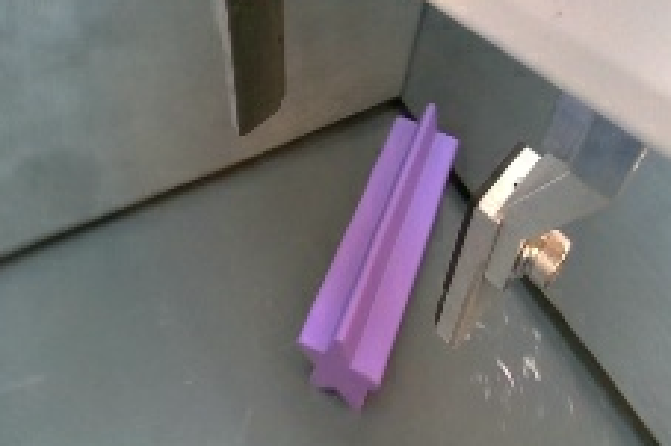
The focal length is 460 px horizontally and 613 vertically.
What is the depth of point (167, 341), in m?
0.256
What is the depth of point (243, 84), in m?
0.140
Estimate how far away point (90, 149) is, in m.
0.282
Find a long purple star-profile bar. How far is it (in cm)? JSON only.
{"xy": [350, 329], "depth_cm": 21.6}
